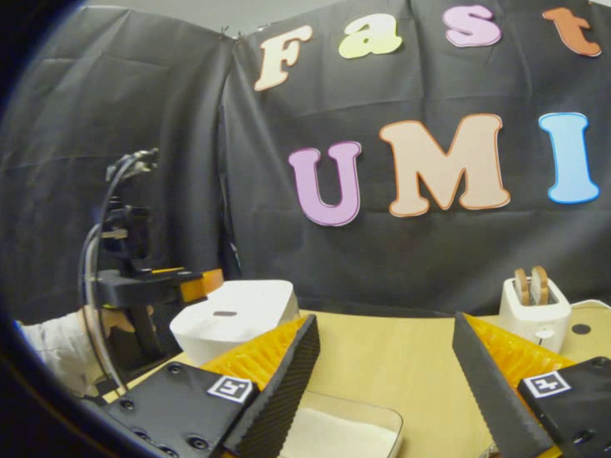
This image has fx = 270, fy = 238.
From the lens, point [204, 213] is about 98 centimetres away.
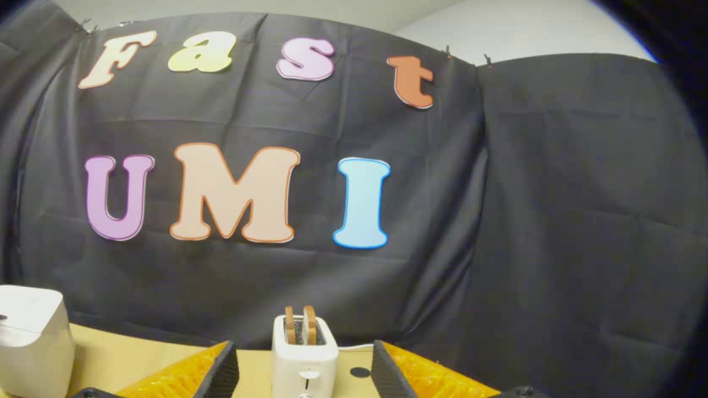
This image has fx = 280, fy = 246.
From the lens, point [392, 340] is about 81 centimetres away.
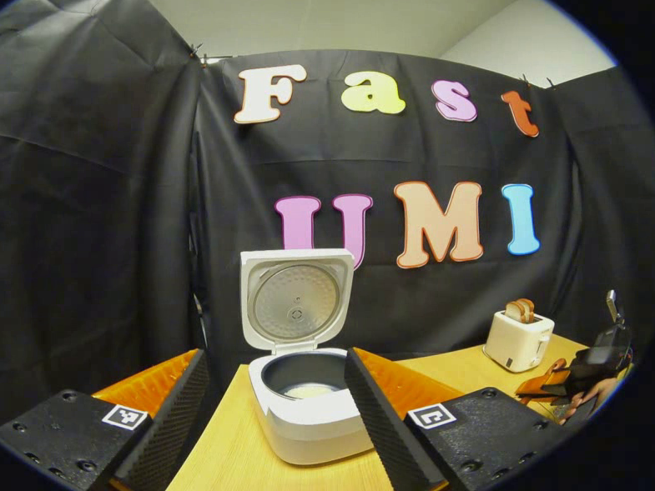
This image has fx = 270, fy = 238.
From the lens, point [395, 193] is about 85 centimetres away.
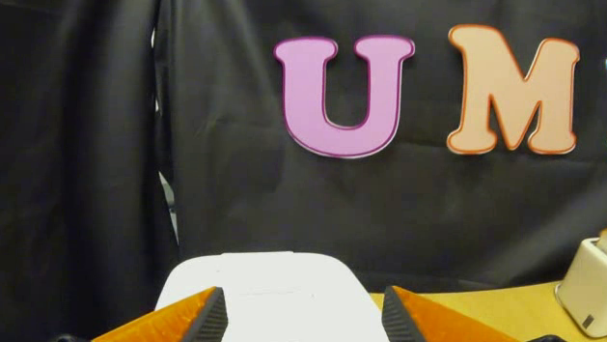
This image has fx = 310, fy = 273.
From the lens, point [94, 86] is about 42 centimetres away.
